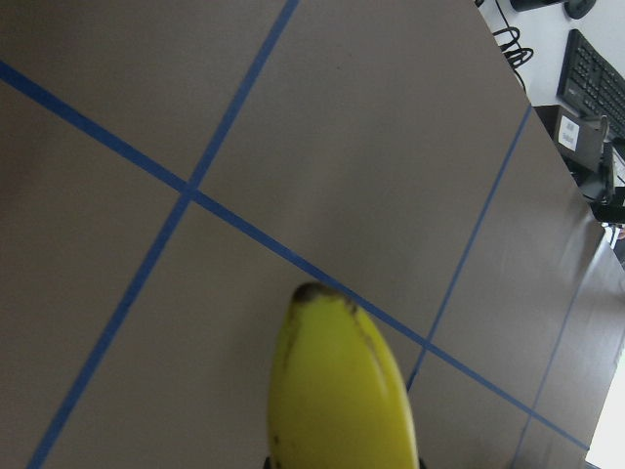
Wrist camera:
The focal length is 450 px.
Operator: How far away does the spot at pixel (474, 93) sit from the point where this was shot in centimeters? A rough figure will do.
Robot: That's 59 centimeters.
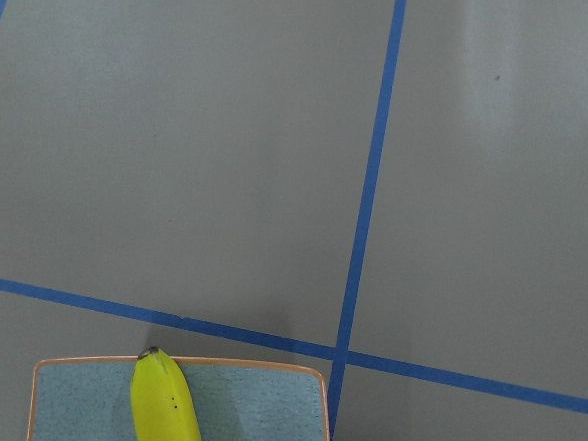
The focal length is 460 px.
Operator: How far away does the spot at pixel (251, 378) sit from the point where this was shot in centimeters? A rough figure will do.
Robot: That's 31 centimeters.
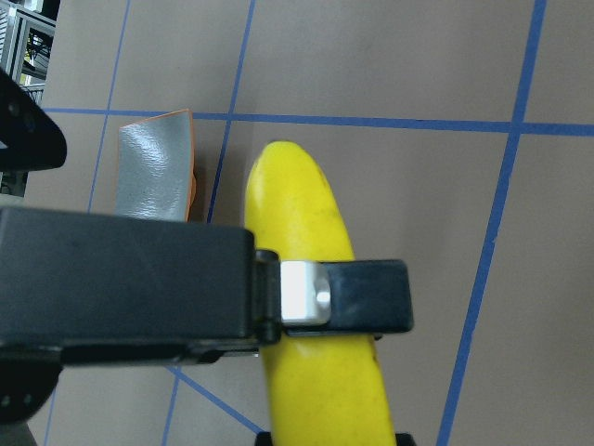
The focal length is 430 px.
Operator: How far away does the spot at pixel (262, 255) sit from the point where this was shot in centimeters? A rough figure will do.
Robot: That's 13 centimeters.
